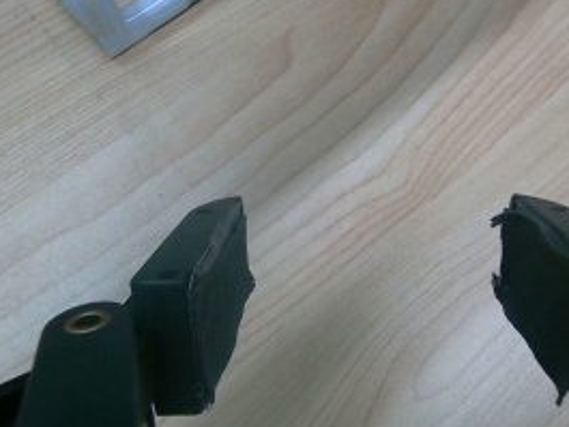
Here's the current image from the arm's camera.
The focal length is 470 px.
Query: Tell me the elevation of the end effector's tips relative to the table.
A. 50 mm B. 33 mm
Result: A
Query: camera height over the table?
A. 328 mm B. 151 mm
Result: B
